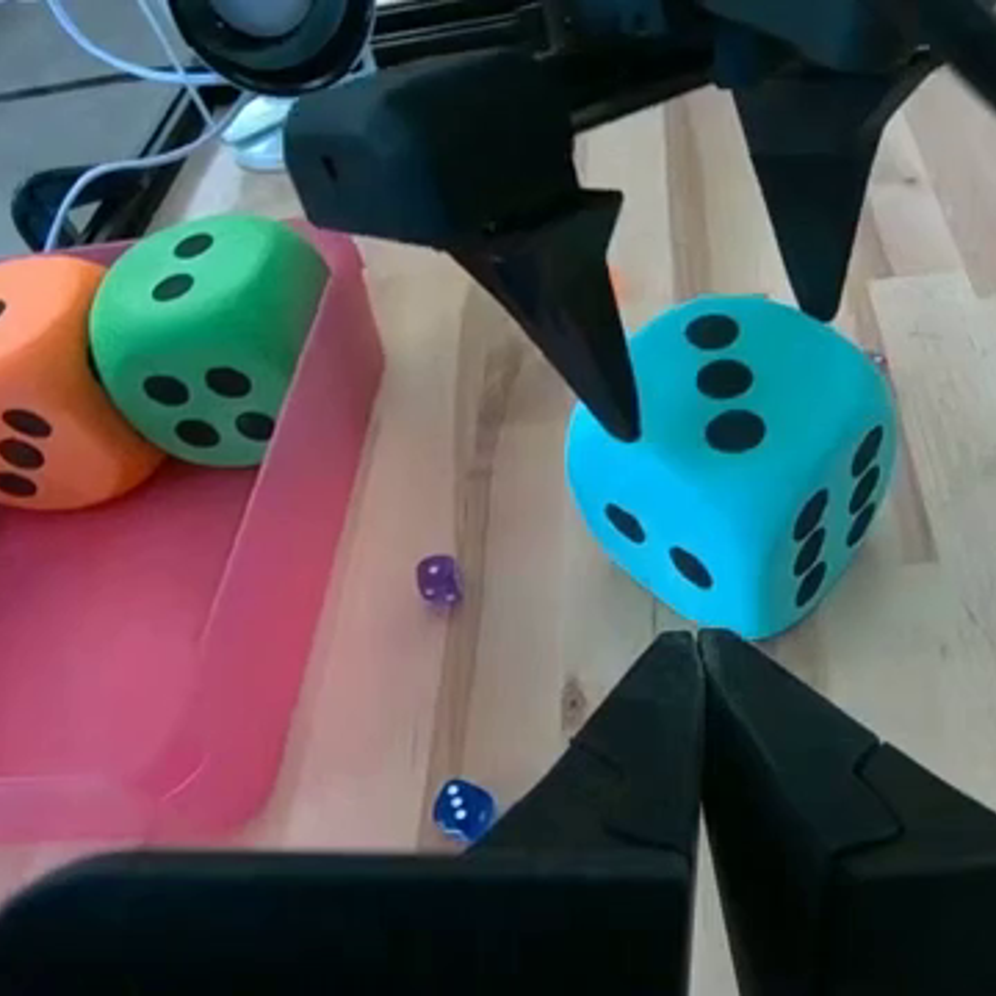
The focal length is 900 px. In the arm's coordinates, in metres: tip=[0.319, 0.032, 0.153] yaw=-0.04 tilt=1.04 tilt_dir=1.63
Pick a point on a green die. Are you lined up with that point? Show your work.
Green die: at (217, 333)
Where the gripper would land if lowered vertically: (760, 972)
Offset right in the image ≈ -0.180 m
Offset up in the image ≈ 0.210 m
Image right, in the arm's axes = (cos(yaw), sin(yaw)) = (cos(-0.04), sin(-0.04)) = (0.999, -0.040)
Image up, in the arm's axes = (-sin(yaw), cos(yaw)) = (0.040, 0.999)
Move = offset right × image right + offset up × image up = -0.180 × (0.999, -0.040) + 0.210 × (0.040, 0.999) = (-0.171, 0.217) m
Goal = tip + move = (0.319, 0.032) + (-0.171, 0.217) = (0.148, 0.249) m
Distance to move = √((-0.171)² + 0.217²) = 0.276 m
Lined up (within 0.02 m)? 0.276 ≥ 0.02, so no
